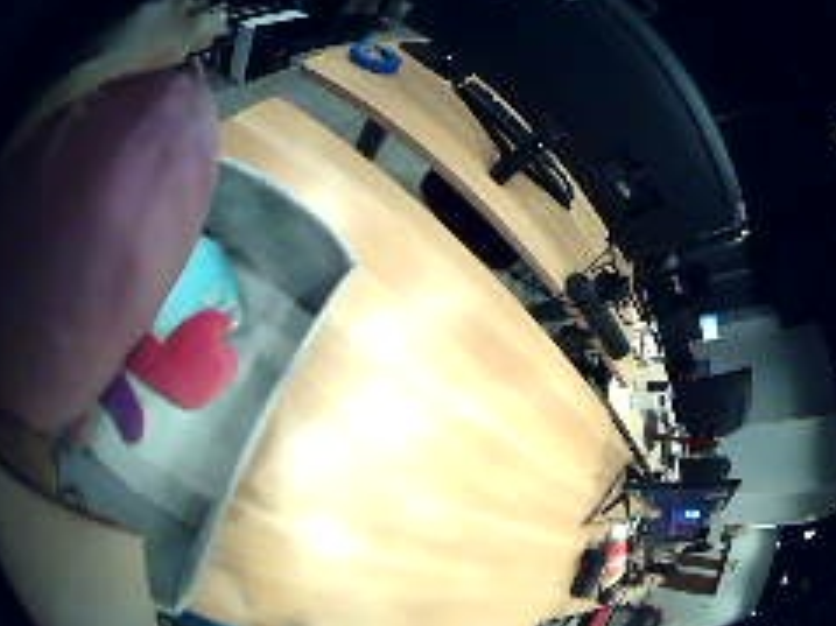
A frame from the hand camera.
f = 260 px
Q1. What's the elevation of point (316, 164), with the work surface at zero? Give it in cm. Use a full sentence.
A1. Relative to the work surface, the height of point (316, 164) is 0.0 centimetres.

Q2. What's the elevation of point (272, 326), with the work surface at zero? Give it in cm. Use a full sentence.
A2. Relative to the work surface, the height of point (272, 326) is 2.1 centimetres.

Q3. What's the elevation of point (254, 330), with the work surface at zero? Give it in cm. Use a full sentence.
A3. Relative to the work surface, the height of point (254, 330) is 2.1 centimetres.

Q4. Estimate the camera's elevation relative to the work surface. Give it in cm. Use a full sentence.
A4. The lens's height over the work surface is 35.3 centimetres.

